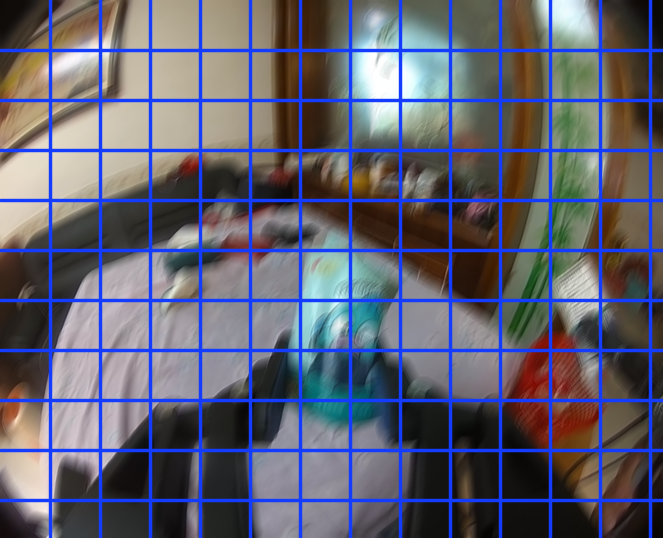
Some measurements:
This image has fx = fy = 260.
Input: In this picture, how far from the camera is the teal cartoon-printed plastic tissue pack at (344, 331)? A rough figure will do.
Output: 97 mm
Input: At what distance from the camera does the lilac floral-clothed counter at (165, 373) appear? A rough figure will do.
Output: 341 mm
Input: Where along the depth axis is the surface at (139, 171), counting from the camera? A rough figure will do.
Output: 1275 mm
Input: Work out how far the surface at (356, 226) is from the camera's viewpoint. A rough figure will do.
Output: 979 mm
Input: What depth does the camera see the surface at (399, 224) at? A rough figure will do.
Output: 794 mm
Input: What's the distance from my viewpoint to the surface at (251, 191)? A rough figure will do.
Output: 1373 mm
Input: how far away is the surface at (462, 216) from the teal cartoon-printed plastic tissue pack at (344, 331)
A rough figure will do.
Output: 699 mm
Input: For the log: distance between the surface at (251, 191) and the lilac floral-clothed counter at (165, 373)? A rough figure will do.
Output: 1234 mm
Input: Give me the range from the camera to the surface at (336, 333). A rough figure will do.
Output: 97 mm
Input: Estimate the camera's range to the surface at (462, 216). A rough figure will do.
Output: 653 mm
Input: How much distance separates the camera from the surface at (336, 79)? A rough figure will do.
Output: 1016 mm
